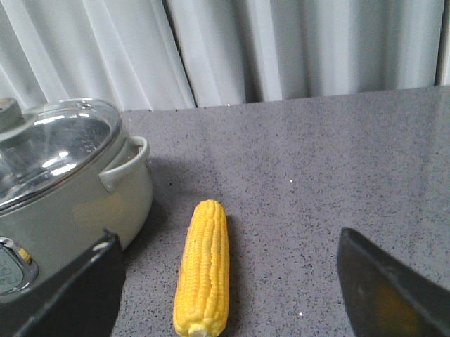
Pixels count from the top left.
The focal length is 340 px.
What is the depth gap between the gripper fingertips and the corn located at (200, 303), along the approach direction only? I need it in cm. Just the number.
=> 13.2
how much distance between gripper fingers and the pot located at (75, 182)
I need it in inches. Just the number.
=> 10.3
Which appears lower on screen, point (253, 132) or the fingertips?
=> the fingertips
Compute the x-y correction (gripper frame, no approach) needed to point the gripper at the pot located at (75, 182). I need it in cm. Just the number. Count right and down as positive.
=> [-14.4, 6.5]
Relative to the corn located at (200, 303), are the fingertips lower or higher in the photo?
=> higher
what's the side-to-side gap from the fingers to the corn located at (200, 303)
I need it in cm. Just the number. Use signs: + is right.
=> -2.2
